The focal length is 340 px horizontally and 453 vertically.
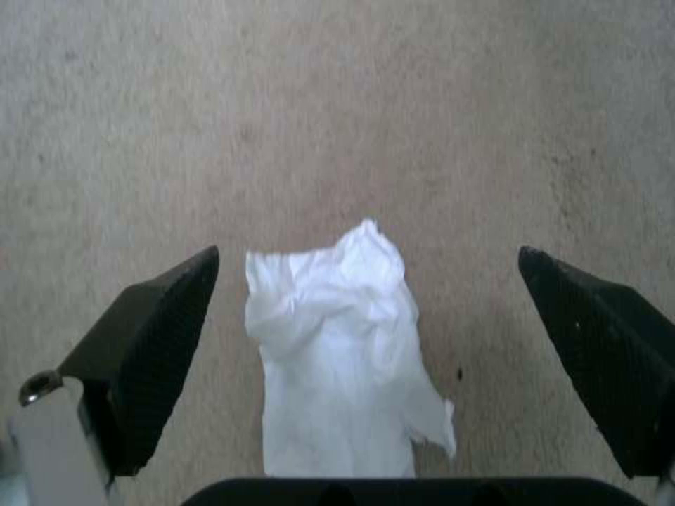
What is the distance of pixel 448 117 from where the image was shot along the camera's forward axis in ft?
0.659

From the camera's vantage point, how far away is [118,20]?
20.5 centimetres

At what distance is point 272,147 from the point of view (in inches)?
7.54

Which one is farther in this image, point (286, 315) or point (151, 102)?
point (151, 102)

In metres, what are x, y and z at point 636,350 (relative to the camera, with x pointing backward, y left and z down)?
(-0.074, -0.064, 0.016)

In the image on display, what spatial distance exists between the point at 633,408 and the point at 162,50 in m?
0.242

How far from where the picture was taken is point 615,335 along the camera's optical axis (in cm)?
7.9

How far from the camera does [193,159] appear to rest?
0.188 meters

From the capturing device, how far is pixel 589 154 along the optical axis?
0.200 m

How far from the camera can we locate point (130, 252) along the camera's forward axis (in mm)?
174

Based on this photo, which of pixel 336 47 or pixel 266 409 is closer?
pixel 266 409

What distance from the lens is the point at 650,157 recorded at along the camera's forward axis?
0.201 m

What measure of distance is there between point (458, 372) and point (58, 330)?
195 millimetres

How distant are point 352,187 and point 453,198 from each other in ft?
0.183

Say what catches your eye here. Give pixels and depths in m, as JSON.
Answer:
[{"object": "tissue", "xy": [344, 351], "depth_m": 0.159}]

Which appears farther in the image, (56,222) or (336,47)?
(336,47)

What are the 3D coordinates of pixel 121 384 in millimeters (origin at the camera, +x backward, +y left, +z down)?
(-70, 45, 20)

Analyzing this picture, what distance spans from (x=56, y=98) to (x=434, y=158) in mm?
215
